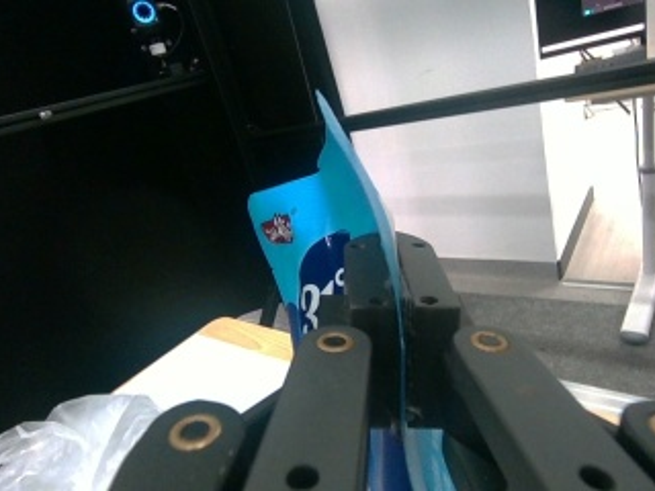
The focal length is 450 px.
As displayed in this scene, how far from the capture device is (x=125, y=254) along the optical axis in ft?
4.351

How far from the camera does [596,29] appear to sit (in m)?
1.218

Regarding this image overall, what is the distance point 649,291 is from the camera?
1342mm

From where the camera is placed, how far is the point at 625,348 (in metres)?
1.222

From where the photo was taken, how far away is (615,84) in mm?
767

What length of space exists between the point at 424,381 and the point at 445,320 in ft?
0.041

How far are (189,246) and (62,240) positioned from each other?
0.374 m

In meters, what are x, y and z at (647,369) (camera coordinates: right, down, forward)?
(0.853, 0.330, 1.139)

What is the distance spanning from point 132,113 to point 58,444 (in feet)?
3.492

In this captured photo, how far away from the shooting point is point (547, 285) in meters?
1.592

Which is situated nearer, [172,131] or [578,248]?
[172,131]

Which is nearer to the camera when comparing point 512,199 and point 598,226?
point 512,199

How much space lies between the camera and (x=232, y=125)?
1432 mm

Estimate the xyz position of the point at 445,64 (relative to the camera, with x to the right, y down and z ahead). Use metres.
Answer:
(0.400, -0.615, 1.488)

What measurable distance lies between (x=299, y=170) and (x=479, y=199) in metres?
0.709

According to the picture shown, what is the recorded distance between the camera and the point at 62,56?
1163 millimetres

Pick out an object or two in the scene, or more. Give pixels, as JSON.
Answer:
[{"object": "pouch", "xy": [310, 236]}]
